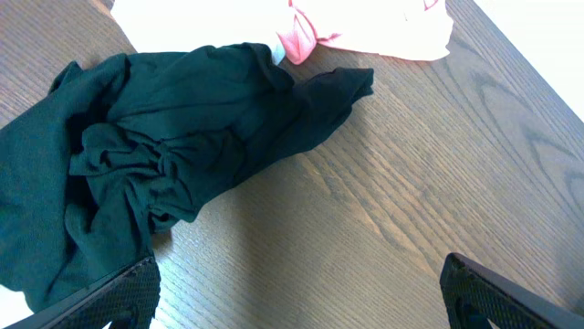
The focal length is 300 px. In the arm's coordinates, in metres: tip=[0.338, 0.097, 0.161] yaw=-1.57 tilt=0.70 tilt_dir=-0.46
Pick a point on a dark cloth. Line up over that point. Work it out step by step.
Dark cloth: pixel (152, 128)
Spot straight below the gripper: (221, 233)
Gap right in the picture ≈ -0.055 m
Gap up in the picture ≈ 0.072 m
Picture right, in the arm's axes = (cos(yaw), sin(yaw)) = (cos(-1.57), sin(-1.57)) = (0.001, -1.000)
Picture up, in the arm's axes = (-sin(yaw), cos(yaw)) = (1.000, 0.001)
Move = gap right × picture right + gap up × picture up = -0.055 × (0.001, -1.000) + 0.072 × (1.000, 0.001) = (0.072, 0.055) m
New position = tip + move = (0.338, 0.097) + (0.072, 0.055) = (0.410, 0.152) m
Distance to move = √(0.072² + 0.055²) = 0.091 m
Lined up to begin with (within 0.02 m)? 0.091 ≥ 0.02, so no
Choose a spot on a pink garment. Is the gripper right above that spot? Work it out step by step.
Pink garment: pixel (400, 28)
Spot straight below the gripper: (221, 233)
Gap right in the picture ≈ 0.184 m
Gap up in the picture ≈ 0.224 m
Picture right, in the arm's axes = (cos(yaw), sin(yaw)) = (cos(-1.57), sin(-1.57)) = (0.001, -1.000)
Picture up, in the arm's axes = (-sin(yaw), cos(yaw)) = (1.000, 0.001)
Move = gap right × picture right + gap up × picture up = 0.184 × (0.001, -1.000) + 0.224 × (1.000, 0.001) = (0.224, -0.184) m
New position = tip + move = (0.338, 0.097) + (0.224, -0.184) = (0.562, -0.087) m
Distance to move = √(0.224² + (-0.184)²) = 0.290 m
Lined up (within 0.02 m)? 0.290 ≥ 0.02, so no
